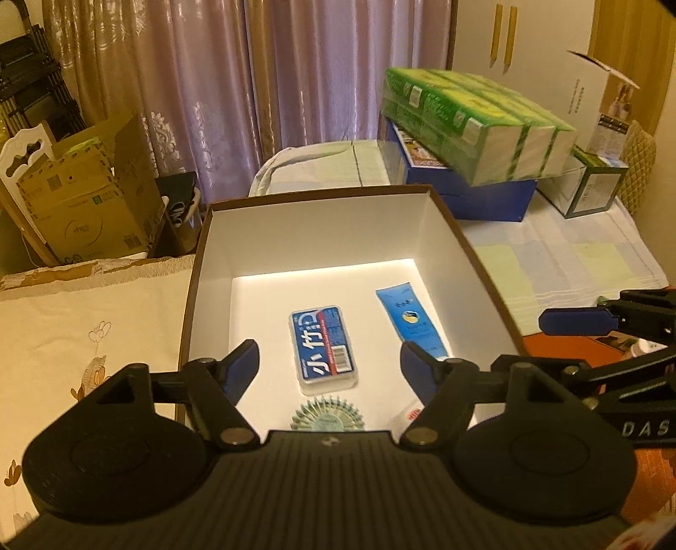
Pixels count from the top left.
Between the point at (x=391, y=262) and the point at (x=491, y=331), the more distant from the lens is the point at (x=391, y=262).
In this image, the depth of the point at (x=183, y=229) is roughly 128.2 centimetres.
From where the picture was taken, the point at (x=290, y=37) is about 104.7 centimetres away.
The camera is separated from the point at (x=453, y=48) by 109.5 centimetres.
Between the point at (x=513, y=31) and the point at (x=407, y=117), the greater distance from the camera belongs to the point at (x=513, y=31).
